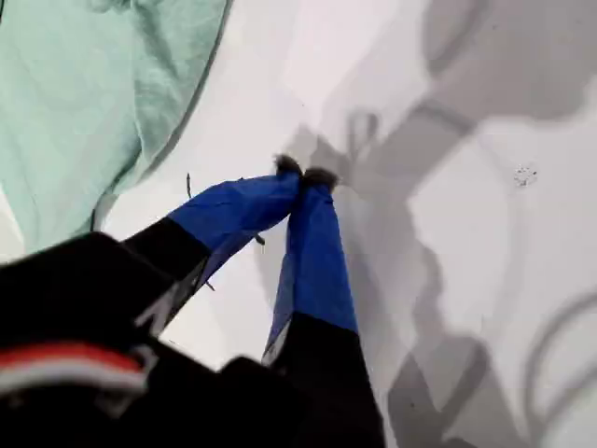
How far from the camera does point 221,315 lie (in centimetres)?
24.8

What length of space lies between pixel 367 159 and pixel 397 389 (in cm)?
10.2

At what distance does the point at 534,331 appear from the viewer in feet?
0.546

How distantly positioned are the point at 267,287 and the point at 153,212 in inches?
3.42

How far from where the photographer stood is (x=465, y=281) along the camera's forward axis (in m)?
0.176

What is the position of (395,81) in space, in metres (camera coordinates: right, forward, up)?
(0.038, 0.175, 0.054)

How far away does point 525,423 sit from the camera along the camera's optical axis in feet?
0.571

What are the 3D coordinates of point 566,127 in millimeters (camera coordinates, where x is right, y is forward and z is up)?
(87, 148, 31)

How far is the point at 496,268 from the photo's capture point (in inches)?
6.65

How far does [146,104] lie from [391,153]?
12.7cm

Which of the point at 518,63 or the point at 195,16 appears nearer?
the point at 518,63

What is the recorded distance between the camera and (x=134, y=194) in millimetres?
272

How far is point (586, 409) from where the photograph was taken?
0.162 metres

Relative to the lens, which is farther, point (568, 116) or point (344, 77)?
point (344, 77)

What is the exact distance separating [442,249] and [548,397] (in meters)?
0.064

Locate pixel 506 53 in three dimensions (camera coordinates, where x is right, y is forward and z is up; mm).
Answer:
(70, 154, 57)

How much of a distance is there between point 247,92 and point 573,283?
15.3 cm

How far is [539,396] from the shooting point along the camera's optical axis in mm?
170

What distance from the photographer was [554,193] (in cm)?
15.4

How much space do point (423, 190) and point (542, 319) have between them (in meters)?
0.062

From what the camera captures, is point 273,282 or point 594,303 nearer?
point 594,303
